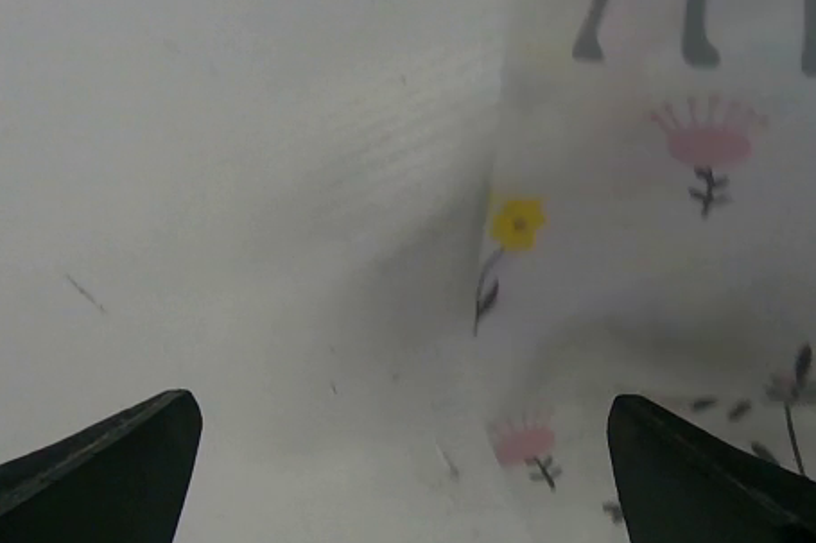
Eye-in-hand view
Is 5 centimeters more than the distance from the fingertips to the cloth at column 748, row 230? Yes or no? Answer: no
